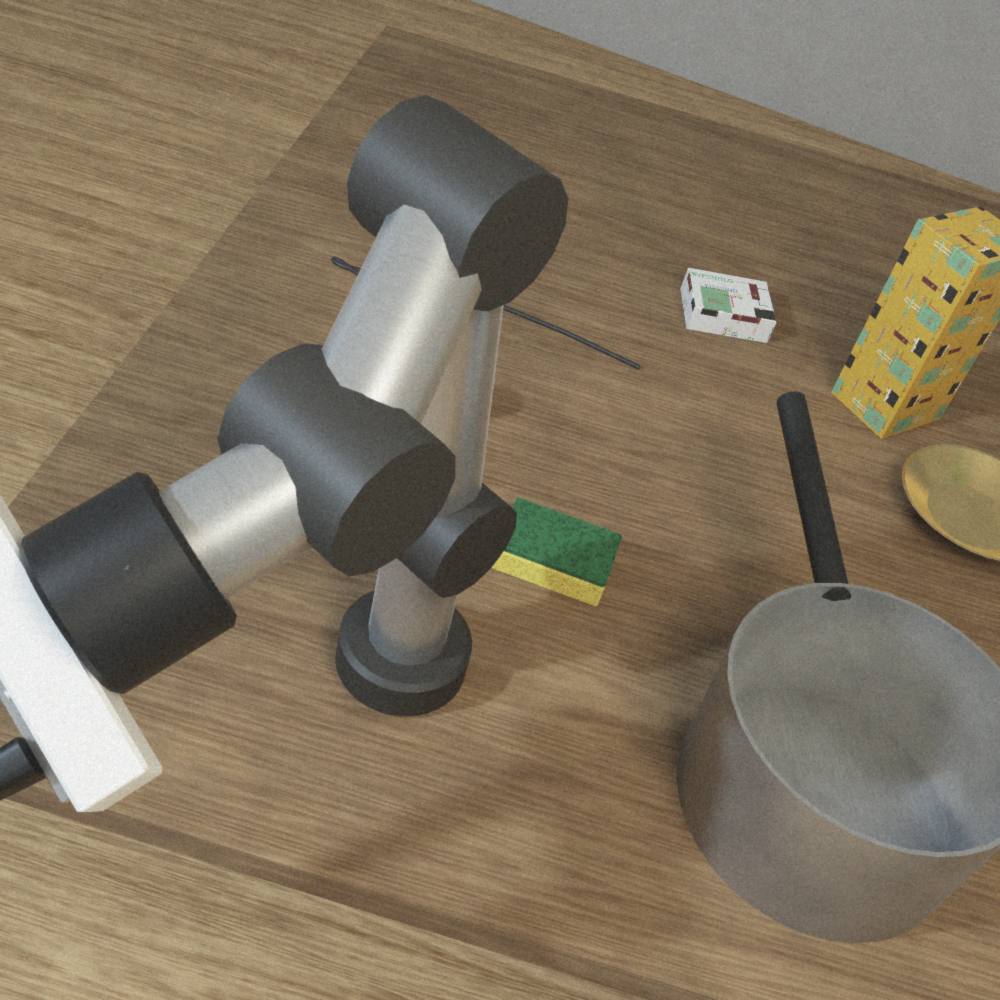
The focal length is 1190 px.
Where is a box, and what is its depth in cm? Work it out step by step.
Position in the image: (727, 305)
Opposite edges: (682, 297), (773, 313)
Span in pixels = sqrt((773 - 682)**2 + (313 - 297)**2) = 92 px
Physical span ~ 9.1 cm
Depth = focal length * physical span / span in pixels = 1190 * 9.1 / 92 = 117.7 cm
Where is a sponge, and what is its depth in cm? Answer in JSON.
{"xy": [559, 552], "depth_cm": 88.8}
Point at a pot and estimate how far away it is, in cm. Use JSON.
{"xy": [845, 742], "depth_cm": 84.4}
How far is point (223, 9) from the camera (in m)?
3.488
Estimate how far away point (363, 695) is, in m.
0.782
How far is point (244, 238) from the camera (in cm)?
114.4
